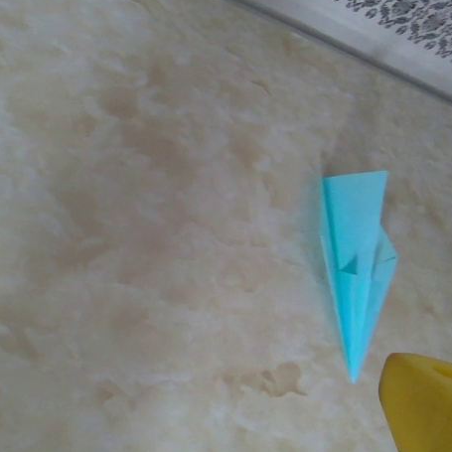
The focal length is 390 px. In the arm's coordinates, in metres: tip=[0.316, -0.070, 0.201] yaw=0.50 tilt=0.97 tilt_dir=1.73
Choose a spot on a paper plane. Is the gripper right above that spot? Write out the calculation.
Paper plane: at (355, 264)
Where the gripper would land: (55, 394)
Offset right in the image: about 0.247 m
Offset up in the image: about 0.114 m
Image right, in the arm's axes = (cos(yaw), sin(yaw)) = (cos(0.50), sin(0.50)) = (0.878, 0.479)
Image up, in the arm's axes = (-sin(yaw), cos(yaw)) = (-0.479, 0.878)
Move = offset right * image right + offset up * image up = 0.247 * (0.878, 0.479) + 0.114 * (-0.479, 0.878) = (0.162, 0.218) m
Goal = tip + move = (0.316, -0.070) + (0.162, 0.218) = (0.478, 0.148) m
Distance to move = sqrt(0.162^2 + 0.218^2) = 0.272 m
Lined up (within 0.02 m)? 0.272 >= 0.02, so no
